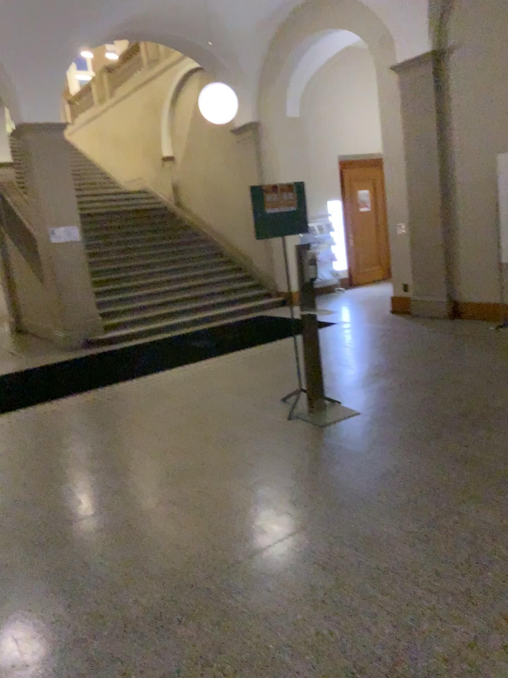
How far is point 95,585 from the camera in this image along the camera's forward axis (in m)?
2.54

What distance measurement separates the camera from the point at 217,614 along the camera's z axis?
2.27 metres

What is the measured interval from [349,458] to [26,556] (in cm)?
192

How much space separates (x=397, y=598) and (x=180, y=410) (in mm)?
2909

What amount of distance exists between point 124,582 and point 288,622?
2.62ft

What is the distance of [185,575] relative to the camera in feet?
8.36

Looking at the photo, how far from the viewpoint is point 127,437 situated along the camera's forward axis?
4375mm

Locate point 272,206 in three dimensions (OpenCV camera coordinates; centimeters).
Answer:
(15, -98, 443)

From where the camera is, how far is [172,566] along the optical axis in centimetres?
262

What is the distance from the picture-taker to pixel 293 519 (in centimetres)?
291

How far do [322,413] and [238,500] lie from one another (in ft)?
4.53

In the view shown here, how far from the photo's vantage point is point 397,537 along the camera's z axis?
263 cm

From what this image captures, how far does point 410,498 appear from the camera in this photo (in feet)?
9.76

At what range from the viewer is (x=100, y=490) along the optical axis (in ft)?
11.5

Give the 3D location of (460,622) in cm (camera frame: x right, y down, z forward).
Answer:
(76, 107, 207)

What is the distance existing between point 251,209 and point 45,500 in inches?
100

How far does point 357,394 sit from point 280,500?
5.81ft

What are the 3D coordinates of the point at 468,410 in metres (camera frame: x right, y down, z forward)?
(1.55, 0.57, 4.06)
